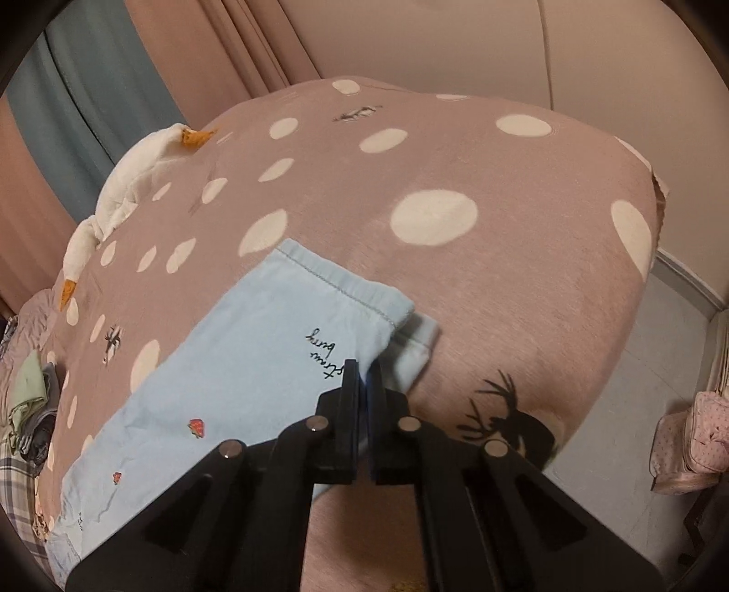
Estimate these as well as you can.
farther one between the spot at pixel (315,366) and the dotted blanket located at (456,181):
dotted blanket located at (456,181)
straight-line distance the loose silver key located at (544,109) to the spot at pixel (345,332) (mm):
no loose silver key visible
